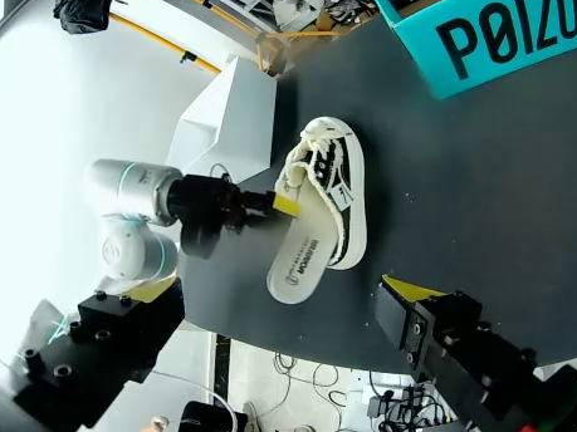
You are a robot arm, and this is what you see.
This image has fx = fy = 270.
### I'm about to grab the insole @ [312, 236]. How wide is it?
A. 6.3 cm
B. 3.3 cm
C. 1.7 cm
A.

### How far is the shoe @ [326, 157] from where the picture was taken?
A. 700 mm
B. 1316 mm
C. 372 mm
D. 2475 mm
C.

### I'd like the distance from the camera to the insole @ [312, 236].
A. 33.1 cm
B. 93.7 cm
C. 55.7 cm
A.

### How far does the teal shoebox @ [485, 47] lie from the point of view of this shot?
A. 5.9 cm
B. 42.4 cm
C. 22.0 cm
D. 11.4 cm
C.

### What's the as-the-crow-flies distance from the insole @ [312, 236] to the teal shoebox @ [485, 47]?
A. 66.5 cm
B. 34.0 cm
B.

